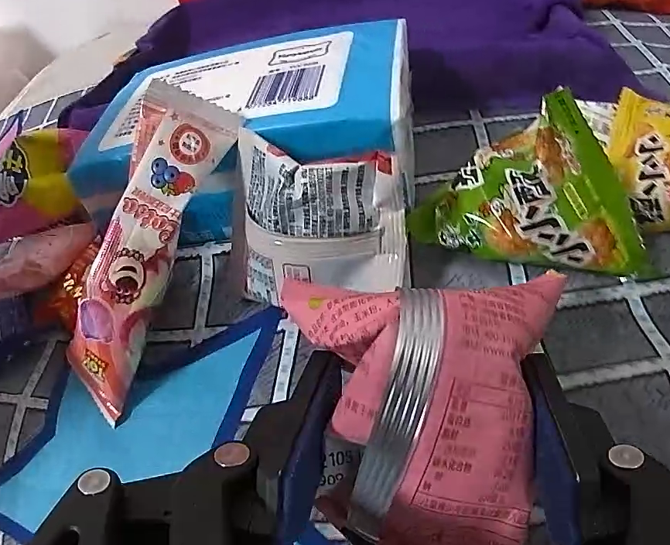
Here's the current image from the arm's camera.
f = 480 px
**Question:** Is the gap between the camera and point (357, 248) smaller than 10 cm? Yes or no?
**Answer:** no

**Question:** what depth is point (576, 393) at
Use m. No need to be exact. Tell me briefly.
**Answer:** Point (576, 393) has a depth from the camera of 0.13 m.

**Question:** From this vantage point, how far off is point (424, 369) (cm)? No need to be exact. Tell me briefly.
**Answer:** The depth of point (424, 369) is 9 cm.

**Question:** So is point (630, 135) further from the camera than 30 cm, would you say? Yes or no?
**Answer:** no

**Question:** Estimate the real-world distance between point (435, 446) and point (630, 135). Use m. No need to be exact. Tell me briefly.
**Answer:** Point (630, 135) lies at a distance from point (435, 446) of about 0.15 m.

